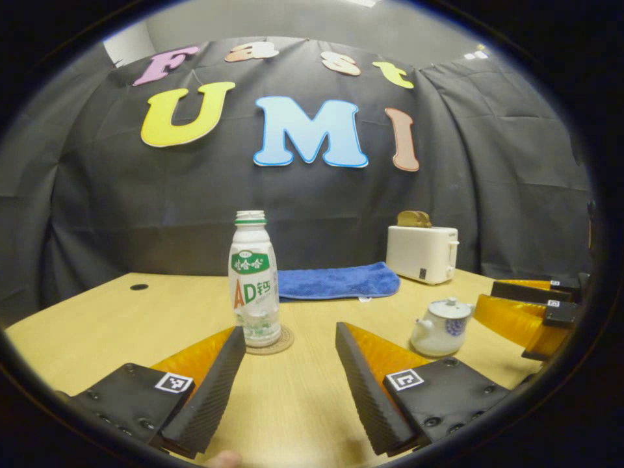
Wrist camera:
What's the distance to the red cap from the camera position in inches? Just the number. not visible
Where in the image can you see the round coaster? (280, 344)
